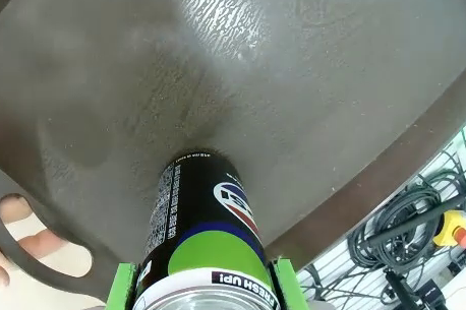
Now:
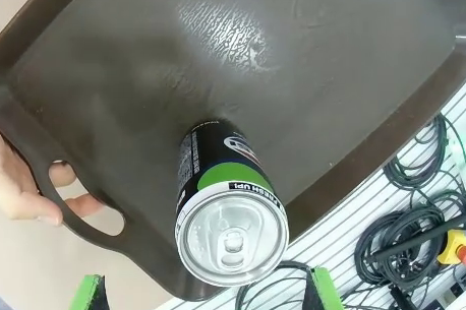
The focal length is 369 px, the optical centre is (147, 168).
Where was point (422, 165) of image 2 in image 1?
hidden
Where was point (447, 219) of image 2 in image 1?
[443, 199]
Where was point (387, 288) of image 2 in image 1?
[381, 271]
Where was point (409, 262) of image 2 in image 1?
[404, 245]
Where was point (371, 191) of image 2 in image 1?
hidden
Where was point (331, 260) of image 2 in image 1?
hidden
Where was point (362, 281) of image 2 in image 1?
[356, 265]
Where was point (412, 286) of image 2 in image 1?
[407, 268]
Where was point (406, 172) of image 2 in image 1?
hidden
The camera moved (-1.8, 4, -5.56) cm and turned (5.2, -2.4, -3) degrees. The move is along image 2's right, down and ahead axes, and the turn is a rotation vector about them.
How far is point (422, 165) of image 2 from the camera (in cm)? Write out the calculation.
Match in image 1: hidden, so can't triangulate
Estimated depth ≈ 61.8 cm
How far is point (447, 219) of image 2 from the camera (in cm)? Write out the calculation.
Match in image 1: (443, 199)
Lens distortion: too large to triangulate
Estimated depth ≈ 63.9 cm
